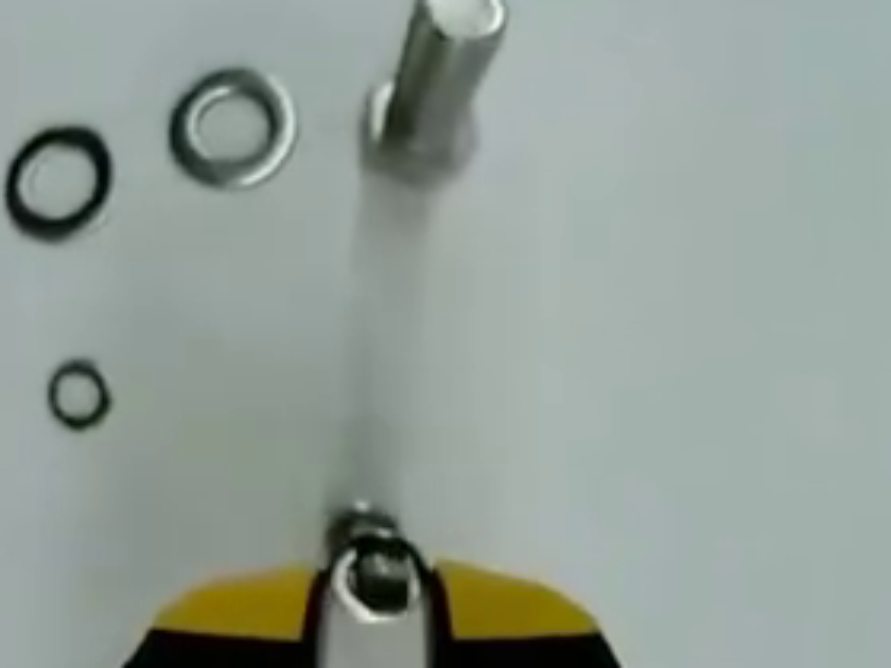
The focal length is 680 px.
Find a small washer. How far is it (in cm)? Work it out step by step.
Position in the image: (227, 173)
Edge pixels: (187, 174), (280, 82)
Span in the image = √((280 − 187)² + (174 − 82)²) = 131 px
Real span ≈ 3.7 cm
Depth = focal length × real span / span in the image = 680 × 3.7 / 131 = 19.2 cm
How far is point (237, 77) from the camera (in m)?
0.19
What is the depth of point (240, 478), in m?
0.17
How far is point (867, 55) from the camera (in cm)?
20.7
